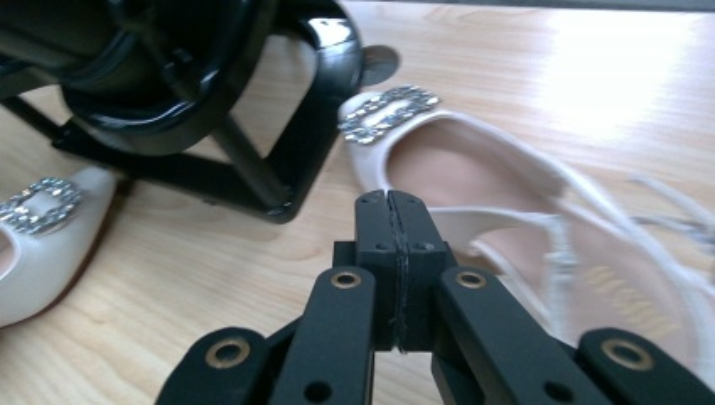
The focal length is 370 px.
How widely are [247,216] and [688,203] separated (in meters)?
0.259

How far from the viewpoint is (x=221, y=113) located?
0.547 feet

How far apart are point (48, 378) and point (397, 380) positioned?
0.718 feet

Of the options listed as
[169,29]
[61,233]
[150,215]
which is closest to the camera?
[169,29]

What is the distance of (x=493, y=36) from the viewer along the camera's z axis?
0.948ft

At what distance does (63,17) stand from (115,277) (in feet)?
0.605

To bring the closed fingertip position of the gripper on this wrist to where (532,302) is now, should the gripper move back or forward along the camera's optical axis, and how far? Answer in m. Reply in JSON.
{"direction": "forward", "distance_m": 0.058}

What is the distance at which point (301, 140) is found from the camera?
0.263 meters

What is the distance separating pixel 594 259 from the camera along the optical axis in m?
0.180

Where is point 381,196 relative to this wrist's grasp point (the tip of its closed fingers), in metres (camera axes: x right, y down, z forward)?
(-0.001, -0.008, 0.006)

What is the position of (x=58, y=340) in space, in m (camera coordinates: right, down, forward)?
(-0.197, 0.091, 0.240)

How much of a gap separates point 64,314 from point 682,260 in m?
0.370

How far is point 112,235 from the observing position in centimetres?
27.6

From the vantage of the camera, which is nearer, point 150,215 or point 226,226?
point 226,226

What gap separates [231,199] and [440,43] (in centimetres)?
20.7

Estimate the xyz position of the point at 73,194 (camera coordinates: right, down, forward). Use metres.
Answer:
(-0.196, -0.005, 0.251)

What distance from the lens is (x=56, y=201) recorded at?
0.818ft

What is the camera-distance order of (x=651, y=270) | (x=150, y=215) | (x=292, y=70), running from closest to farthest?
(x=651, y=270) < (x=150, y=215) < (x=292, y=70)

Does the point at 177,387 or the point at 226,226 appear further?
the point at 226,226

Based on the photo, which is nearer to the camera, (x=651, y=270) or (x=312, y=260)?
(x=651, y=270)

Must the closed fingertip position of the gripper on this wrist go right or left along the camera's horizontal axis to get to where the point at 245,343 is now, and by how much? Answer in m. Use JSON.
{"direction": "left", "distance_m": 0.027}

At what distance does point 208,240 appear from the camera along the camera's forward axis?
25.3 cm

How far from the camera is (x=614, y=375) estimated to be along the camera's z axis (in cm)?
5.2

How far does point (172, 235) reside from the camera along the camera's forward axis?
0.859ft

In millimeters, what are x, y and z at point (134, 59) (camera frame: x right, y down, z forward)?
(-89, -57, 146)

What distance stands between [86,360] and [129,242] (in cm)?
8.1

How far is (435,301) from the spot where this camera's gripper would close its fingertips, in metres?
0.039
